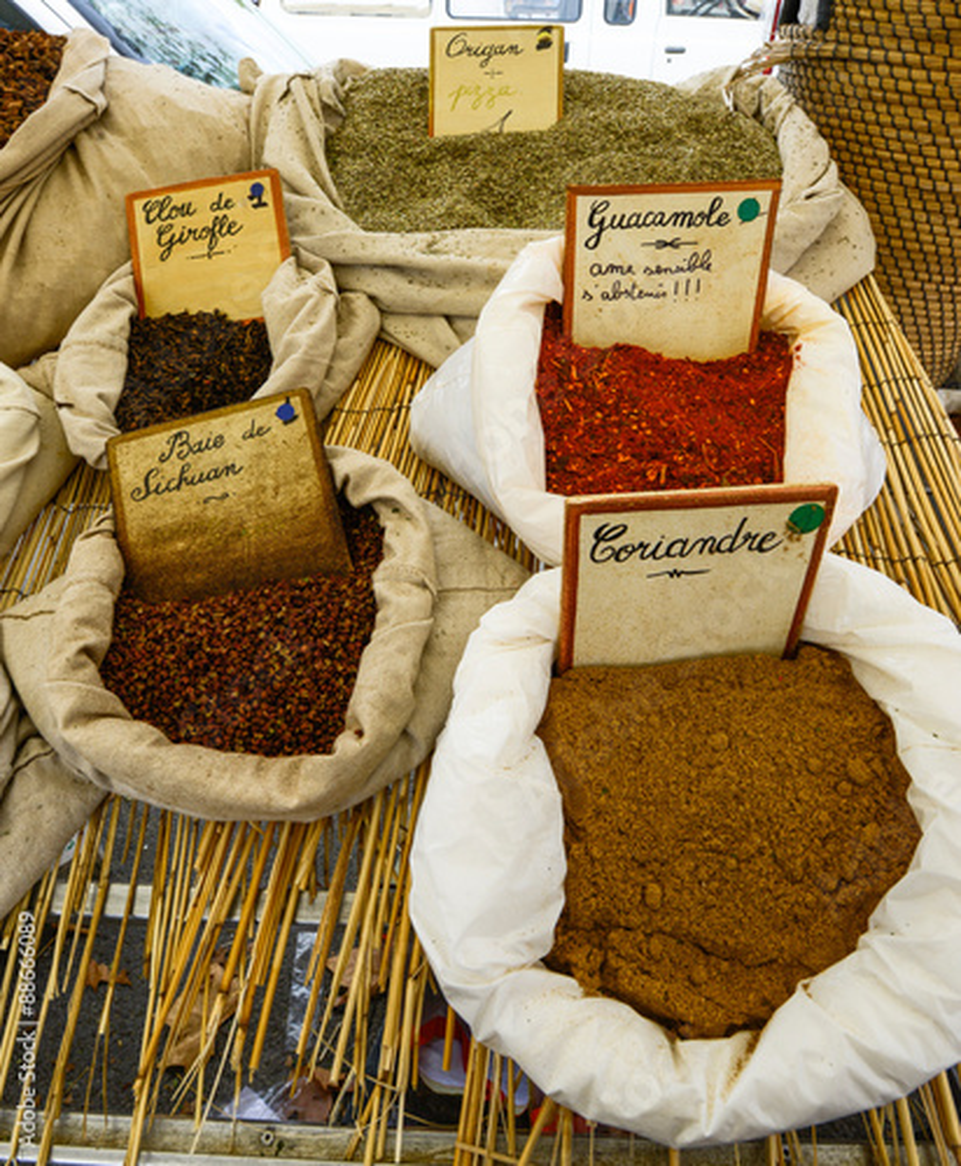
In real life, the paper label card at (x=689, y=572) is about 12.9cm long.
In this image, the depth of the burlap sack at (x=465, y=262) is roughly 73.1cm.
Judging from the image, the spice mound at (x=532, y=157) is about 34.5cm long.
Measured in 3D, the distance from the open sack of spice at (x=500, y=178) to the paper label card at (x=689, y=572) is 44.5cm.
